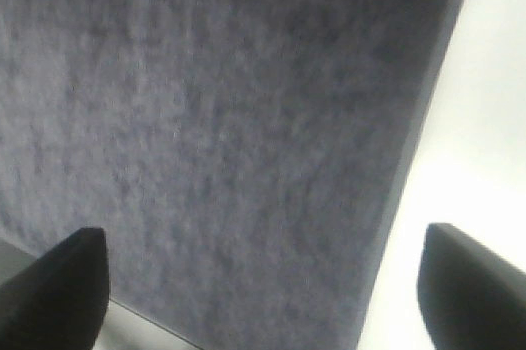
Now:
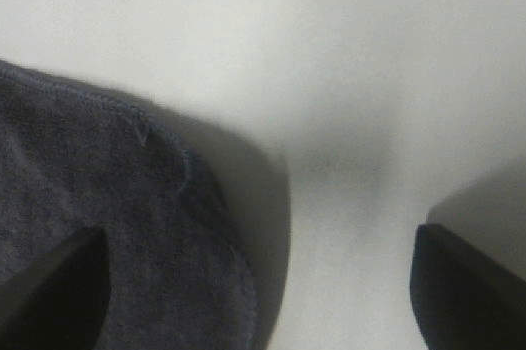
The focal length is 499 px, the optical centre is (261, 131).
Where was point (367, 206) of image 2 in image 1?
out of view
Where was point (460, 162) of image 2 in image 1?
out of view
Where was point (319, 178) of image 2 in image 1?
out of view
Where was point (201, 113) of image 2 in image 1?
out of view
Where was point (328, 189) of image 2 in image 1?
out of view
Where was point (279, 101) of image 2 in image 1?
out of view
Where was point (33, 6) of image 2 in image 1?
out of view
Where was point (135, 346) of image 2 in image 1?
out of view
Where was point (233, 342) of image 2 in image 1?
out of view
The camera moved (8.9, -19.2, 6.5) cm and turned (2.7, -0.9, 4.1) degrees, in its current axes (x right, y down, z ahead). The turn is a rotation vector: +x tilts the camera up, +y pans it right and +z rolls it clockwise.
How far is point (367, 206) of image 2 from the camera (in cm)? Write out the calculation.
Match in image 1: out of view, so can't triangulate
Estimated depth ≈ 13.1 cm
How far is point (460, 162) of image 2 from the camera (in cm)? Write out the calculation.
Match in image 1: out of view, so can't triangulate
Estimated depth ≈ 11.9 cm
